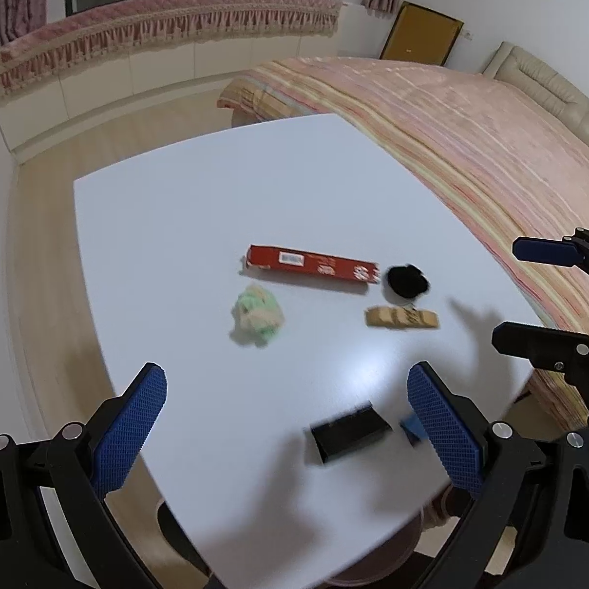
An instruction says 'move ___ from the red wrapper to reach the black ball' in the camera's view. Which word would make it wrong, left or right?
Left
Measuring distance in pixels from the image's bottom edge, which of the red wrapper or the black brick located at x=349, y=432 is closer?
The black brick
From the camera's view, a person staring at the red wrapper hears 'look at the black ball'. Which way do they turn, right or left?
Right
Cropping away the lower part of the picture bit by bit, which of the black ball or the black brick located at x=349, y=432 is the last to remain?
The black ball
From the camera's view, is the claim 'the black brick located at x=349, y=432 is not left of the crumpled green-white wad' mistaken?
No
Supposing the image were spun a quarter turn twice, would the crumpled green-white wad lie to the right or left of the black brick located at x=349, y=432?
Right
